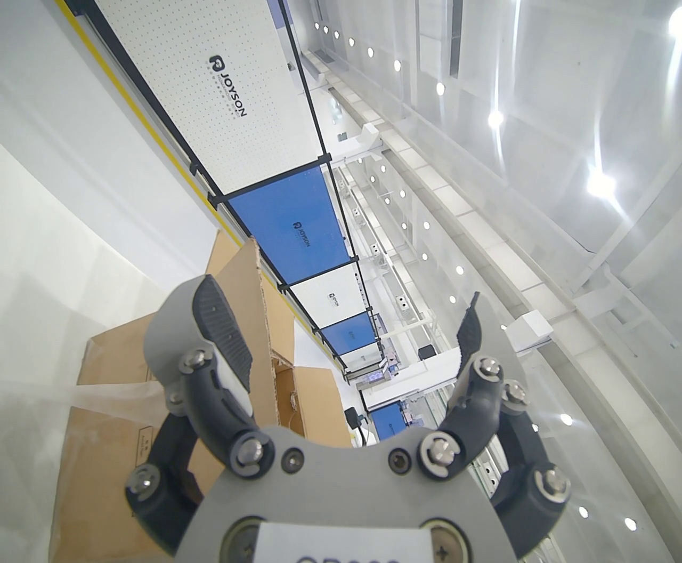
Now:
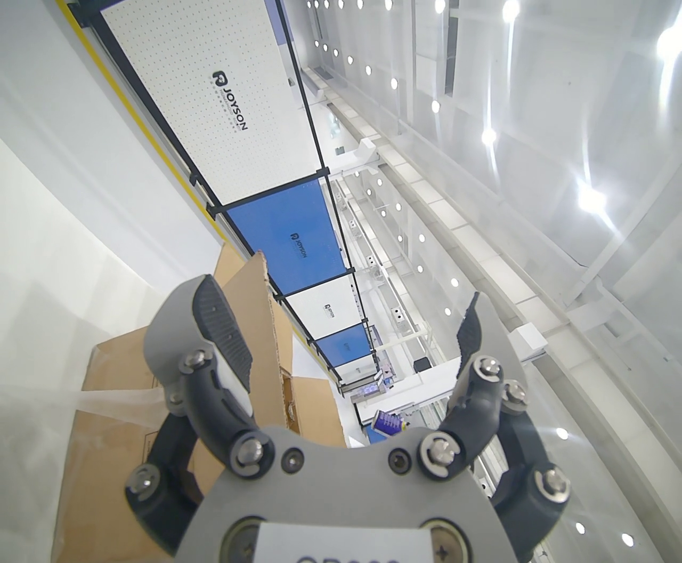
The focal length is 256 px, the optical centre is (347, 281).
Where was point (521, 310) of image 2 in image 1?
[527, 297]
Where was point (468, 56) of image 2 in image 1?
[473, 36]
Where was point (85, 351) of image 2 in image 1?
[79, 344]
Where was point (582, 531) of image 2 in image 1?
[585, 515]
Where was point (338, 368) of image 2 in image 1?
[343, 356]
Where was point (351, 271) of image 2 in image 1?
[355, 259]
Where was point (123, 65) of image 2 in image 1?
[118, 52]
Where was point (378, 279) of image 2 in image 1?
[382, 267]
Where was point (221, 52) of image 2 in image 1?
[217, 35]
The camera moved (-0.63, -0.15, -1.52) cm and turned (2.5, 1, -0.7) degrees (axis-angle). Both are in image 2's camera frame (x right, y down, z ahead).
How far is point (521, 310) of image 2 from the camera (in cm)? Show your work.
Same point in image 1: (527, 297)
Lens distortion: small
With the camera's turn undone = (527, 297) rotated by (-2.5, -1, 0.7) degrees = (521, 310)
Disparity in x = 521 - 521 = 0 px, too small to triangulate
Depth: about 525.4 cm
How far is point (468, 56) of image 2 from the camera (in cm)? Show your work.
Same point in image 1: (473, 36)
Lens distortion: too large to triangulate
Depth: about 463.6 cm
